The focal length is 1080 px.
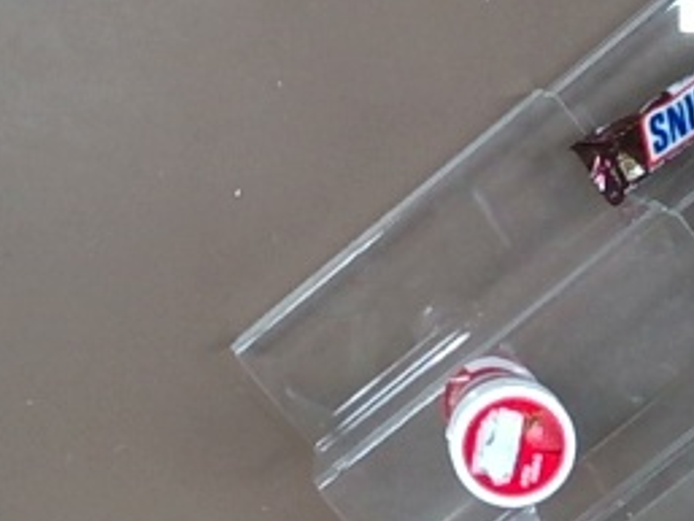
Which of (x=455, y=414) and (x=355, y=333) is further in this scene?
(x=355, y=333)

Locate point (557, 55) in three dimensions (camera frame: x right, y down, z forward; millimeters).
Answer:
(116, -113, 594)

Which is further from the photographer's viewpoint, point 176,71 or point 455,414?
point 176,71

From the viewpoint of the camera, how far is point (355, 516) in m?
0.571

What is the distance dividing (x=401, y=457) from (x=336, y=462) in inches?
1.58

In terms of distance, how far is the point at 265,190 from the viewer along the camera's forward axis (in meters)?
0.607

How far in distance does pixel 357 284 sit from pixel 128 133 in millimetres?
155

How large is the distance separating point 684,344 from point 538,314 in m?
0.086

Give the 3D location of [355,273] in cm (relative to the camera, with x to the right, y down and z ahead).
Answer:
(0.5, 0.8, 60.6)

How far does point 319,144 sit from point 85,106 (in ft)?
0.440

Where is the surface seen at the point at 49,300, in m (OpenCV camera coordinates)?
(-0.171, 0.023, 0.617)

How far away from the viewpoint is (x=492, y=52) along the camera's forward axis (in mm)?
595

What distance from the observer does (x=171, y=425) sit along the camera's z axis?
0.621m

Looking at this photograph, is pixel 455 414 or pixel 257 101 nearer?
pixel 455 414

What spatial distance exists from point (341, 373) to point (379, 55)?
0.181 m

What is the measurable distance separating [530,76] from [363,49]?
94 mm

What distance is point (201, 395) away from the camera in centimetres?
61.9

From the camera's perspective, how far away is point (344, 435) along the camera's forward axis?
1.960ft

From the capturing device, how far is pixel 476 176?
0.600m

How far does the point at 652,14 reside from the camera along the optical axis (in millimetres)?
586

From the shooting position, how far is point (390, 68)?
1.961ft
